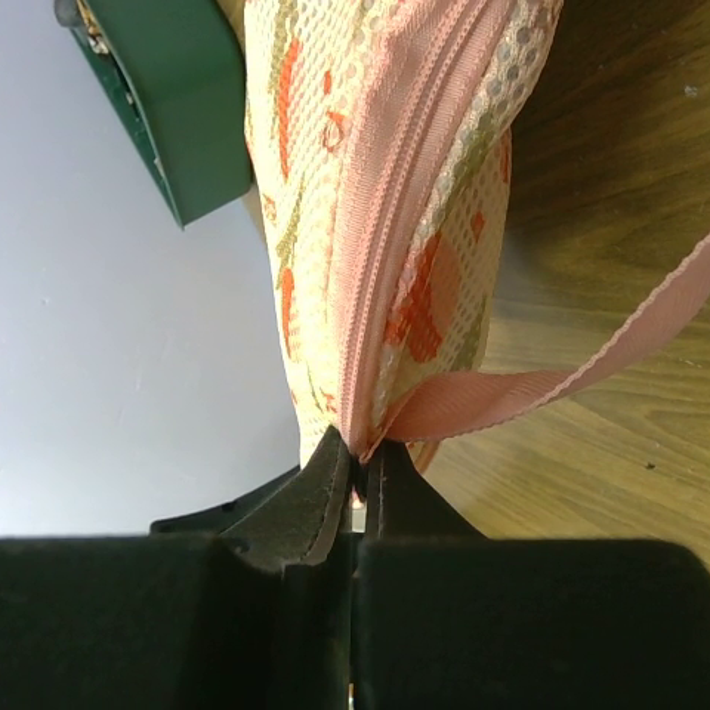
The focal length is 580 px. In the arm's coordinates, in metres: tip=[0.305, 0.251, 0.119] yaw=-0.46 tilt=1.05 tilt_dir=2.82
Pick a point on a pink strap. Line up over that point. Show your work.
Pink strap: pixel (456, 403)
Going straight down, the gripper lands at: (659, 278)
Gap right in the picture ~ 0.012 m (as if seen from straight overhead; perspective puts the point's pixel left of the landing spot)
Gap up in the picture ~ 0.017 m (as if seen from straight overhead; perspective puts the point's pixel below the landing spot)
Picture right, in the arm's axes = (cos(yaw), sin(yaw)) = (cos(-0.46), sin(-0.46)) = (0.896, -0.444)
Picture up, in the arm's axes = (-sin(yaw), cos(yaw)) = (0.444, 0.896)
Move = gap right * picture right + gap up * picture up = 0.012 * (0.896, -0.444) + 0.017 * (0.444, 0.896) = (0.018, 0.010) m
New position = tip + move = (0.305, 0.251) + (0.018, 0.010) = (0.323, 0.261) m
Length of the move = sqrt(0.018**2 + 0.010**2) = 0.021 m
Lined up before moving (within 0.02 m)? 0.021 >= 0.02, so no
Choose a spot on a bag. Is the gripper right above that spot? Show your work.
Bag: pixel (383, 102)
Going straight down, the gripper lands at: (659, 278)
Gap right in the picture ~ -0.018 m
Gap up in the picture ~ 0.077 m
Picture right, in the arm's axes = (cos(yaw), sin(yaw)) = (cos(-0.46), sin(-0.46)) = (0.896, -0.444)
Picture up, in the arm's axes = (-sin(yaw), cos(yaw)) = (0.444, 0.896)
Move = gap right * picture right + gap up * picture up = -0.018 * (0.896, -0.444) + 0.077 * (0.444, 0.896) = (0.018, 0.077) m
New position = tip + move = (0.305, 0.251) + (0.018, 0.077) = (0.323, 0.328) m
Length of the move = sqrt(0.018**2 + 0.077**2) = 0.079 m
Lined up (within 0.02 m)? 0.079 >= 0.02, so no
